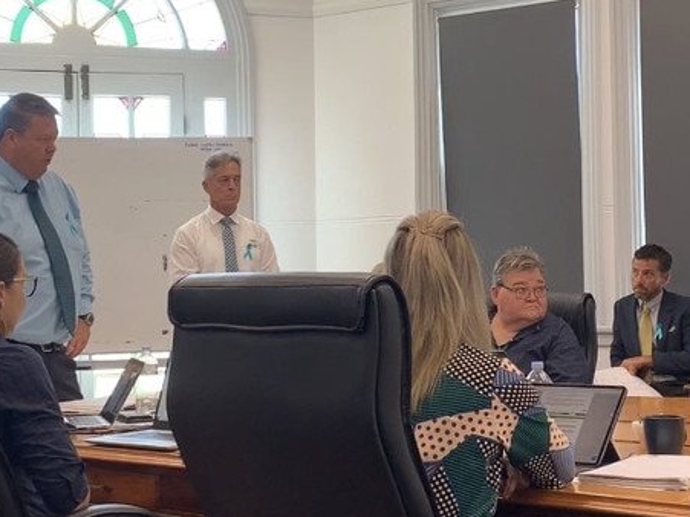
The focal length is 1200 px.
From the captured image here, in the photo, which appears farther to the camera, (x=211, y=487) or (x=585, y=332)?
(x=585, y=332)

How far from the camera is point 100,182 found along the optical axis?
6325mm

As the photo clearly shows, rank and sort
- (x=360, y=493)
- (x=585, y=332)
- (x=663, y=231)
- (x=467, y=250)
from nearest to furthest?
(x=360, y=493) < (x=467, y=250) < (x=585, y=332) < (x=663, y=231)

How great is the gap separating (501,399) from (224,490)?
0.46 metres

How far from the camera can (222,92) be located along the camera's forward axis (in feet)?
22.4

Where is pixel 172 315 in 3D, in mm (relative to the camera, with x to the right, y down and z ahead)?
(-268, 89, 1866)

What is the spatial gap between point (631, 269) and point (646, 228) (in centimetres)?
24

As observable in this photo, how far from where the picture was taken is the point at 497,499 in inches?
77.1

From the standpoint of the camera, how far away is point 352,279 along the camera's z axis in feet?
5.39

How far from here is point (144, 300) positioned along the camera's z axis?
20.7ft

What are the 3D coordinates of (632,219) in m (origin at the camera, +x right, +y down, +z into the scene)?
(1.47, -0.20, 6.14)

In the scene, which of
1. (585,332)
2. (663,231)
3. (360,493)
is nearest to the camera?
(360,493)

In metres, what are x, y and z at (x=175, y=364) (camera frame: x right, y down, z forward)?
(-0.26, 0.16, 1.85)

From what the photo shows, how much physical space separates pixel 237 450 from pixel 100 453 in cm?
100

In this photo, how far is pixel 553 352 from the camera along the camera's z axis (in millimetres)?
3661

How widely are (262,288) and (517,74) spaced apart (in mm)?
5056

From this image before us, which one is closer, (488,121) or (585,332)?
(585,332)

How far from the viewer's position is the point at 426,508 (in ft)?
5.45

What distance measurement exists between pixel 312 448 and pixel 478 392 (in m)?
0.33

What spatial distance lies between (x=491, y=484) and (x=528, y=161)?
478 cm

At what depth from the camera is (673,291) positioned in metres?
6.07

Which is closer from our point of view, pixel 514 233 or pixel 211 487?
pixel 211 487

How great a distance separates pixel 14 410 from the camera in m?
2.12
